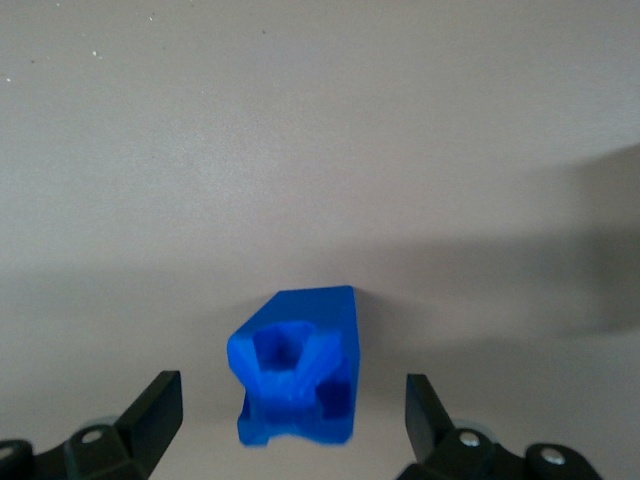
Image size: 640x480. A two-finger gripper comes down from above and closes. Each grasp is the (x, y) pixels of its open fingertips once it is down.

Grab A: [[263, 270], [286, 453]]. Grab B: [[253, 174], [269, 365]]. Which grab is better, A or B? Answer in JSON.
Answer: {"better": "A", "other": "finger_hits_object"}

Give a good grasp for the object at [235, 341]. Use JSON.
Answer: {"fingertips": [[226, 297], [379, 425]]}

